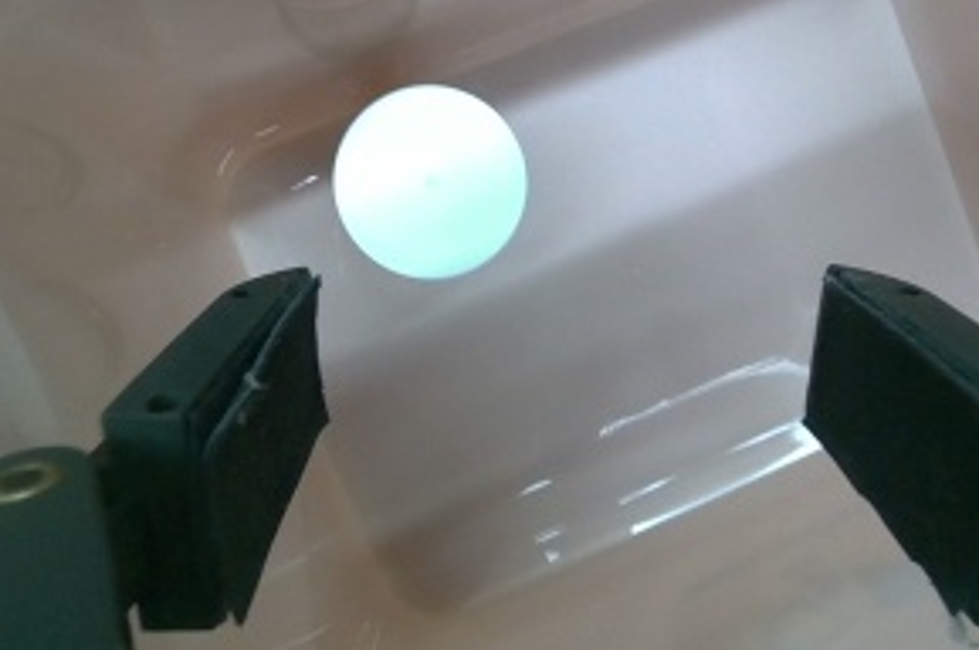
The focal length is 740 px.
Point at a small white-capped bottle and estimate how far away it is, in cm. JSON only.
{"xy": [431, 184], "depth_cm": 15.2}
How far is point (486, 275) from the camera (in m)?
0.21
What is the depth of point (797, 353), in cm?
22.2
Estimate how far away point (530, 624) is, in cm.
20.8
